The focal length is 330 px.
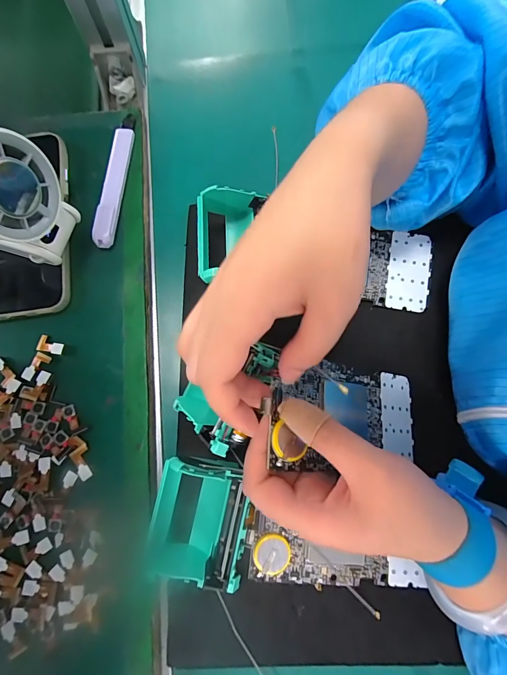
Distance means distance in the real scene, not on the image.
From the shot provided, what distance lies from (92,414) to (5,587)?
0.400ft

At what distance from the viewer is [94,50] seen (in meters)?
0.291

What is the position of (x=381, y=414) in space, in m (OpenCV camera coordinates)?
(0.090, 0.055, 0.235)

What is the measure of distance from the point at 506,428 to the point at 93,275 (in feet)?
0.986

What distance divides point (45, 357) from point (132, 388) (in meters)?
0.072

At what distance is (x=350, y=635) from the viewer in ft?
0.731

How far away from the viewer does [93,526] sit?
0.227 metres

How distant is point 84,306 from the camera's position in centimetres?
26.7

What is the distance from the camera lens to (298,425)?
172 millimetres

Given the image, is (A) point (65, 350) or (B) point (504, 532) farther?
(A) point (65, 350)

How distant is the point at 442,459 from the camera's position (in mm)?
240

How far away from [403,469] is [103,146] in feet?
1.124

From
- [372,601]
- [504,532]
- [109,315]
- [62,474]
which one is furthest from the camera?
[109,315]

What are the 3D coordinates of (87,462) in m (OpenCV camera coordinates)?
(-0.118, 0.089, 0.236)

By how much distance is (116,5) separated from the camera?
26.9 cm

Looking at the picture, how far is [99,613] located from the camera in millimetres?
217

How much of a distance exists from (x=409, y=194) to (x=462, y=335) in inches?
4.10

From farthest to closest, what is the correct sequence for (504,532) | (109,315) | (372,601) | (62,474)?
(109,315), (62,474), (372,601), (504,532)

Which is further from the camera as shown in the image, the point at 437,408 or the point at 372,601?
the point at 437,408

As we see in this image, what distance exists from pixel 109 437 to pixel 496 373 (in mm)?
257

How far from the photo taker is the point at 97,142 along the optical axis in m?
0.298

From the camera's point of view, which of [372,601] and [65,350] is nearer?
[372,601]

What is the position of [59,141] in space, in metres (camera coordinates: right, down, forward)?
(-0.170, -0.172, 0.291)
